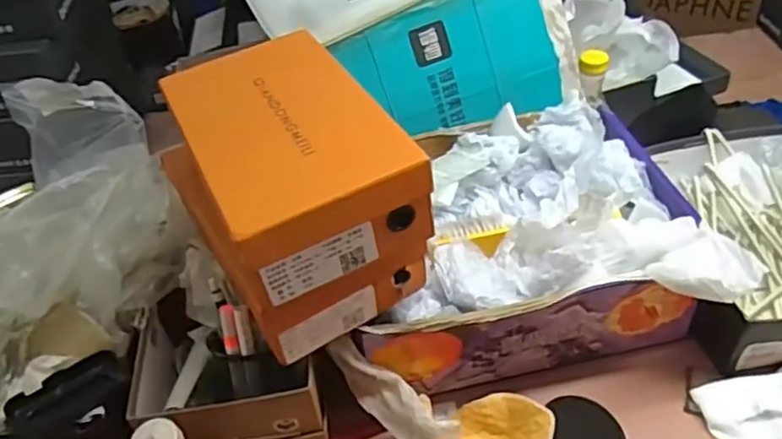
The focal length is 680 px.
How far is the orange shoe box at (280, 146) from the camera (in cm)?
66.1
